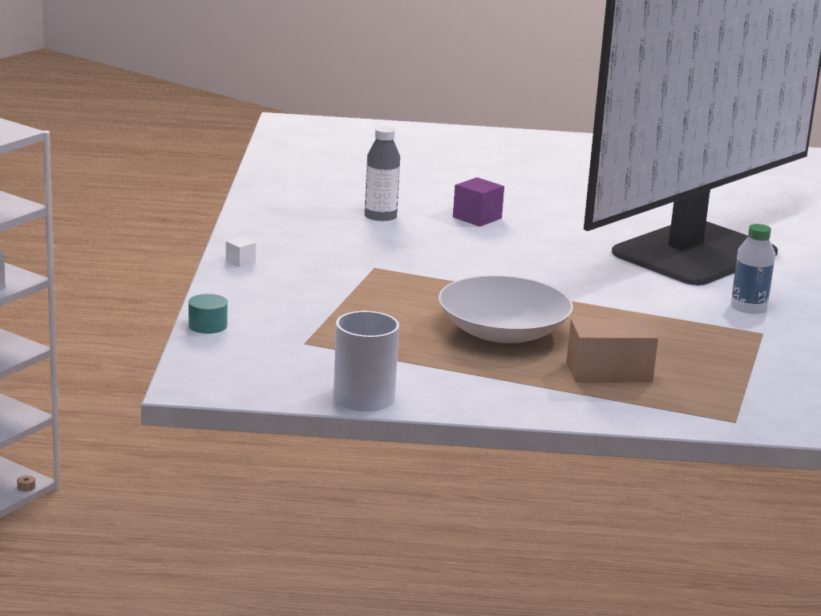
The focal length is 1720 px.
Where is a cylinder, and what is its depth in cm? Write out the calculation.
Position in the image: (208, 314)
Opposite edges: (208, 293), (208, 333)
Size in pixels = 333 − 293 = 40 px
Physical size ≈ 5.4 cm
Depth = focal length × physical size ÷ size in pixels = 1720 × 5.4 ÷ 40 = 232.2 cm
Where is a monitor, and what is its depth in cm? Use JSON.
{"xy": [697, 118], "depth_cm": 244.5}
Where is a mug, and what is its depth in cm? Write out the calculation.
Position in the image: (366, 361)
Opposite edges: (362, 411), (368, 311)
Size in pixels = √((368 − 362)² + (411 − 311)²) = 100 px
Physical size ≈ 12.2 cm
Depth = focal length × physical size ÷ size in pixels = 1720 × 12.2 ÷ 100 = 209.8 cm
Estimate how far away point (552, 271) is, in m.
2.47
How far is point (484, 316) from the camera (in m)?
2.29
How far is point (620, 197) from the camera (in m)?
2.37
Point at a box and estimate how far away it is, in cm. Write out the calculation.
Position in the image: (612, 350)
Opposite edges: (568, 350), (656, 350)
Size in pixels = 656 − 568 = 88 px
Physical size ≈ 10.9 cm
Depth = focal length × physical size ÷ size in pixels = 1720 × 10.9 ÷ 88 = 213.0 cm
